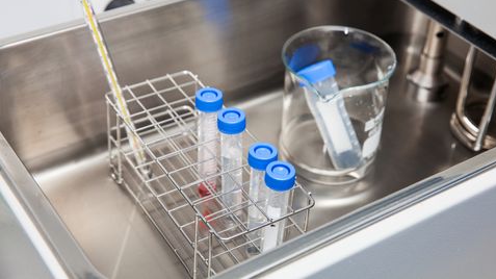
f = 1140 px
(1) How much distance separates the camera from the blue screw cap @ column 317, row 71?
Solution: 107.5 cm or so.
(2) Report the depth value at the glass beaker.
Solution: The glass beaker sits about 108.1 cm away.
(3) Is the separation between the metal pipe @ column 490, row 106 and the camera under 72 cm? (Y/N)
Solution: N
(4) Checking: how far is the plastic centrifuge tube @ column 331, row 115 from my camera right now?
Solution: Around 108.6 cm.
